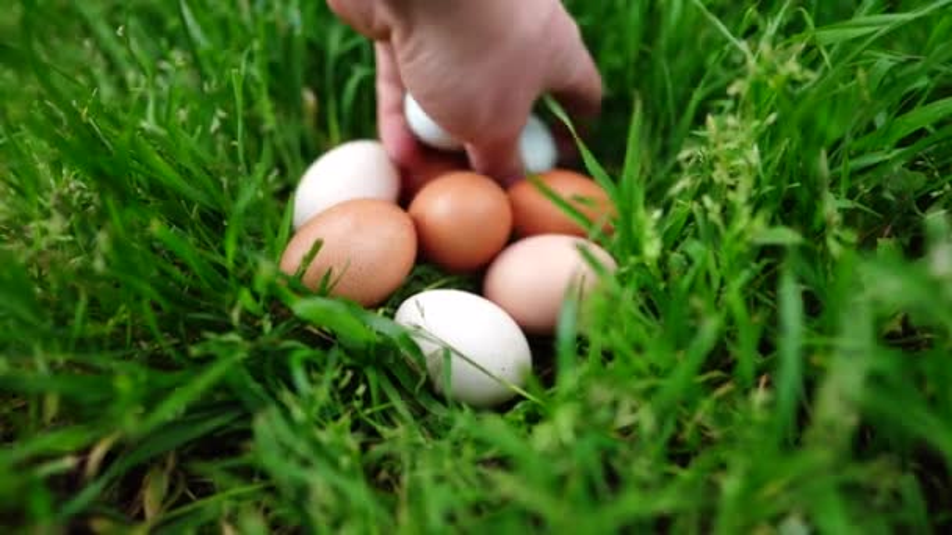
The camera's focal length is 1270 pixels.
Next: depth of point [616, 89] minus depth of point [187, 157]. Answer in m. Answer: Around 0.105 metres, I think.
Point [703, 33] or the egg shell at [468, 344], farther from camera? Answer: Point [703, 33] is further away.
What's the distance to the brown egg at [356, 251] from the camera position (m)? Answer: Roughly 0.502 metres from the viewpoint.
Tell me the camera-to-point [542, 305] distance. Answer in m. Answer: The camera is 0.515 metres from point [542, 305].
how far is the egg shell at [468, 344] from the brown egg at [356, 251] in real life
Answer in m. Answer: About 0.059 metres, straight-line.
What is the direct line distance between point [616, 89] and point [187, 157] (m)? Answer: 0.216 metres or so.
